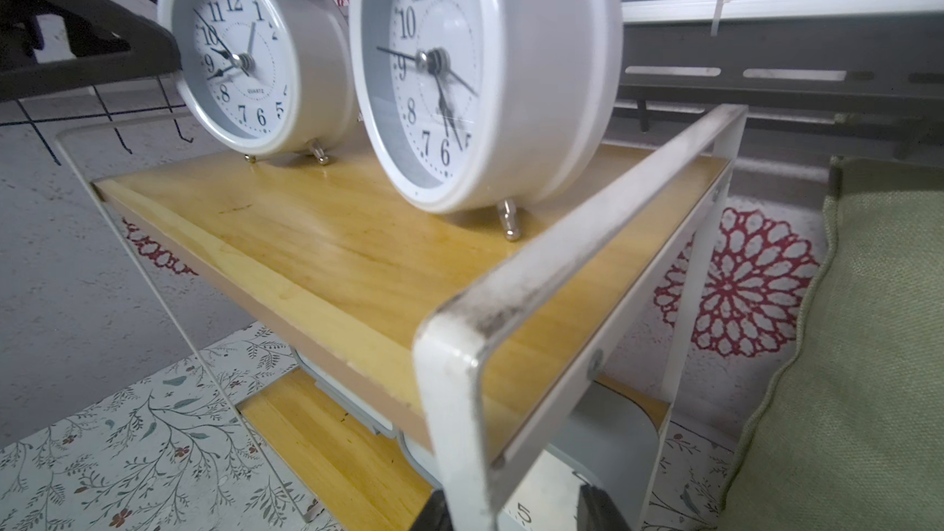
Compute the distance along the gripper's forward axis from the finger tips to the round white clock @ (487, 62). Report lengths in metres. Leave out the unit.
0.038
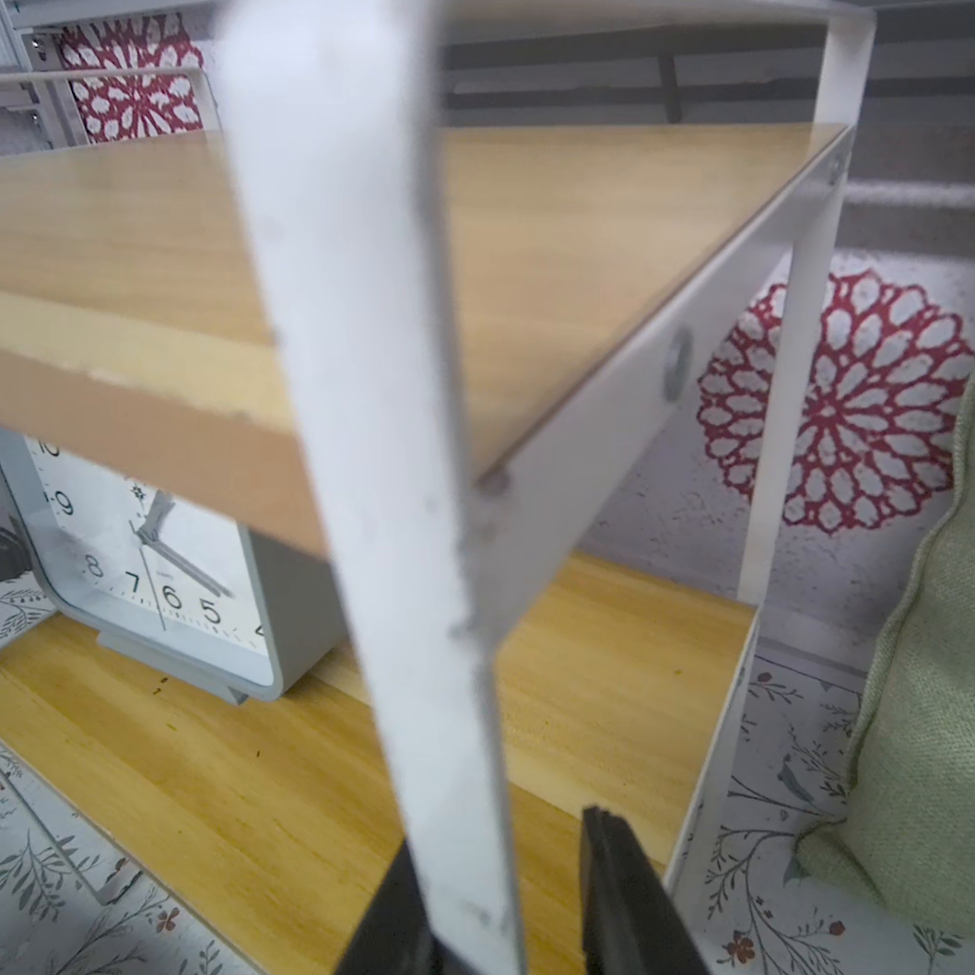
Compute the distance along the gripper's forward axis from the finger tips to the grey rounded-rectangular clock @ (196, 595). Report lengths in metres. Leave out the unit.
0.132
